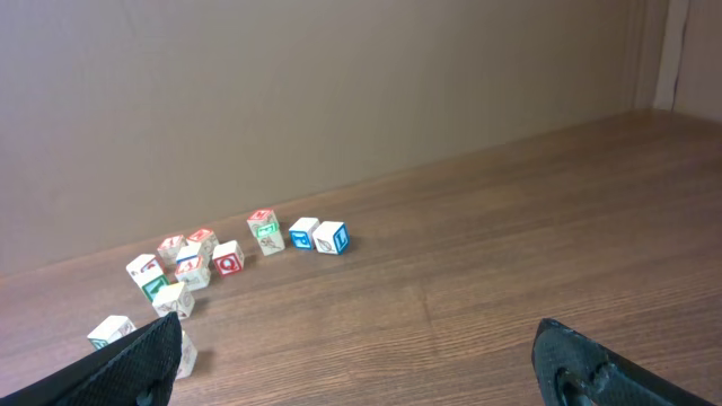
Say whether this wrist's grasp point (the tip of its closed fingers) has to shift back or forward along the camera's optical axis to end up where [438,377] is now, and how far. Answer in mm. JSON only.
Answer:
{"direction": "forward", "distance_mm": 182}

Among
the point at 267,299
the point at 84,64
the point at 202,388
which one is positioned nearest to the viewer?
the point at 202,388

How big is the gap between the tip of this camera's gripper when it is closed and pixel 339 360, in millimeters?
241

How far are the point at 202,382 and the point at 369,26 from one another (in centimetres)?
48.7

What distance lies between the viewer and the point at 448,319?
1.059 ft

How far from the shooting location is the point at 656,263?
0.321m

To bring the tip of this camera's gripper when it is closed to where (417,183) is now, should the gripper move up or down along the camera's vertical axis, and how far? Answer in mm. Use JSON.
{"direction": "up", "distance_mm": 64}

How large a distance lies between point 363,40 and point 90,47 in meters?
0.385

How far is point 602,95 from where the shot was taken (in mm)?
602

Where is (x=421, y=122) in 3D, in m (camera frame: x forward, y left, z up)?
(0.597, -0.104, 0.130)

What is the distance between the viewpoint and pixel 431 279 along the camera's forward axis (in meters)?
0.374

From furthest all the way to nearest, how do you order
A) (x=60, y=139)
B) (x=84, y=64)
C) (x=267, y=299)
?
(x=60, y=139)
(x=84, y=64)
(x=267, y=299)

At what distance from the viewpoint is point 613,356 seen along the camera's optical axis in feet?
0.233

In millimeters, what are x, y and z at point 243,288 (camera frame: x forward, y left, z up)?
(440, 138, -104)

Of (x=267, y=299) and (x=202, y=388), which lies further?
(x=267, y=299)

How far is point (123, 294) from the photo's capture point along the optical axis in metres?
0.497

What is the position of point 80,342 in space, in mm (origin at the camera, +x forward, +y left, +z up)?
(424, 325, -165)

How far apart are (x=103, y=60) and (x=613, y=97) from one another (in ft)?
2.608

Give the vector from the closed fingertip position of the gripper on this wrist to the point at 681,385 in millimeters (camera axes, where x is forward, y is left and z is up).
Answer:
(136, -206, -82)

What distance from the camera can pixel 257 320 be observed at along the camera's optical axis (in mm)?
382

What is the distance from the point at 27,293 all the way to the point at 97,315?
0.699 feet

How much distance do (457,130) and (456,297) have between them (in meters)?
0.344

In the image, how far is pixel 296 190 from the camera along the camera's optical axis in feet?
2.071

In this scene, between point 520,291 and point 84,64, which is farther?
point 84,64

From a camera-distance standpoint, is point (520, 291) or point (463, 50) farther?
point (463, 50)

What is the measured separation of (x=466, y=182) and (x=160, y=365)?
0.504m

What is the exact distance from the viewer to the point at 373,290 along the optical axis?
38.1cm
